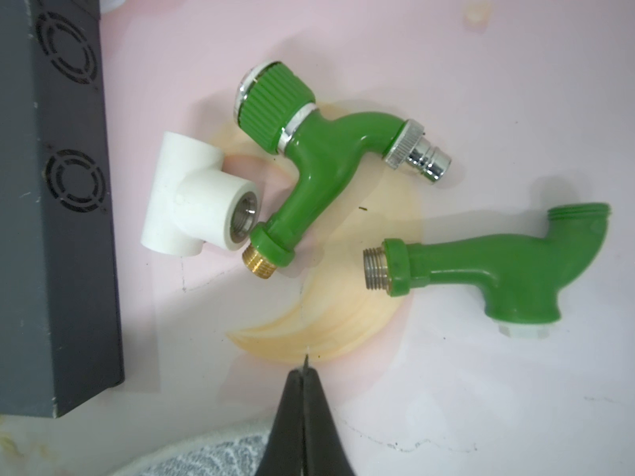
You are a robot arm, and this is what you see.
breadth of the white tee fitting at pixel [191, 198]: 5.9 cm
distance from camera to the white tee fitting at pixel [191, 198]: 13.6 cm
